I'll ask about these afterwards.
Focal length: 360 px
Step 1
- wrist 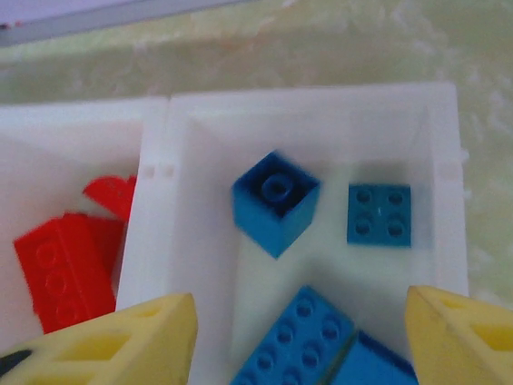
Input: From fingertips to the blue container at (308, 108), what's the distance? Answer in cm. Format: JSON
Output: {"result_cm": 7.9}
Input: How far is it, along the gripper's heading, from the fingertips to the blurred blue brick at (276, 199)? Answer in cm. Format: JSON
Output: {"result_cm": 7.5}
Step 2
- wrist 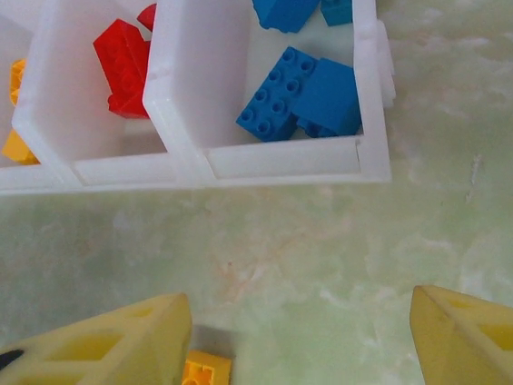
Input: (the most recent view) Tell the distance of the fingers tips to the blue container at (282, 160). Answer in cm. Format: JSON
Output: {"result_cm": 11.5}
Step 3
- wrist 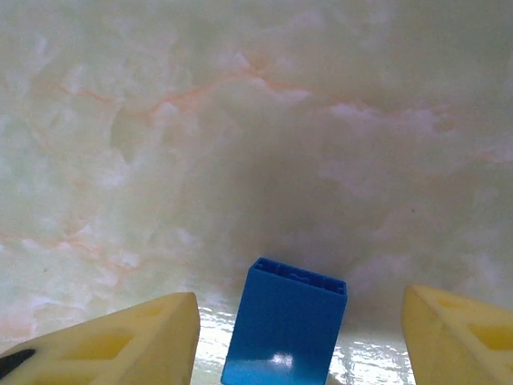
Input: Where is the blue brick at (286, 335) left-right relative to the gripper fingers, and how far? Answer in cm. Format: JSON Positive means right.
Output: {"right_cm": -0.4}
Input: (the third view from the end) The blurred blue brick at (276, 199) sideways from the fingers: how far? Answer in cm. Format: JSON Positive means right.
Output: {"right_cm": -1.0}
